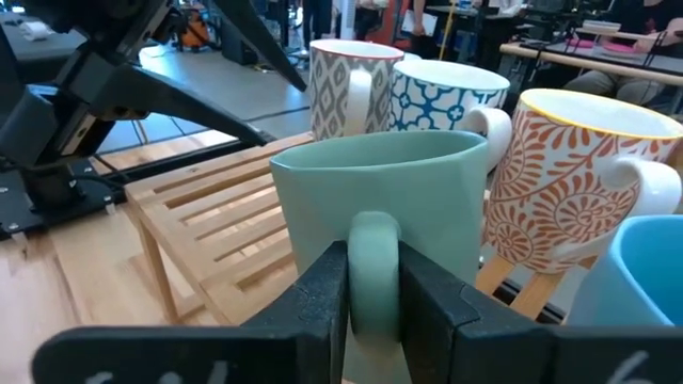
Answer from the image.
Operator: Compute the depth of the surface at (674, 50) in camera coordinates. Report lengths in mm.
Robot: 2003 millimetres, roughly.
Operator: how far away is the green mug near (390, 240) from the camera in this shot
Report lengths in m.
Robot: 0.090 metres or so.
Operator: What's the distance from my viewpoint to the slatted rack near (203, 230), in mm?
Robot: 245 millimetres or so.
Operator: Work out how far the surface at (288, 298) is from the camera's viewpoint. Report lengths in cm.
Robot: Close to 6.8 centimetres.
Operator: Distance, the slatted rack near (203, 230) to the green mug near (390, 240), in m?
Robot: roughly 0.190 metres
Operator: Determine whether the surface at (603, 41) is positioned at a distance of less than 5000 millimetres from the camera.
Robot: Yes
